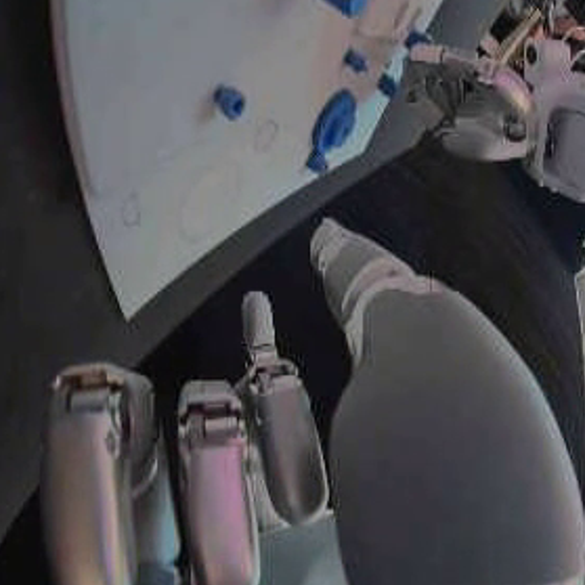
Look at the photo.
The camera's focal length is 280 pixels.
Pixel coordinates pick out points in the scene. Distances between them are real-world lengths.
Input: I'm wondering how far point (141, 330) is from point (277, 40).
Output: 0.224 m
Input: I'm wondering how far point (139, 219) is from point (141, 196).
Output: 0.015 m
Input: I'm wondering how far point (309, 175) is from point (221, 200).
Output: 0.143 m
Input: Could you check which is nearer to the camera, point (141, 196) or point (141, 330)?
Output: point (141, 196)
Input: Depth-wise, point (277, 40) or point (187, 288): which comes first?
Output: point (277, 40)
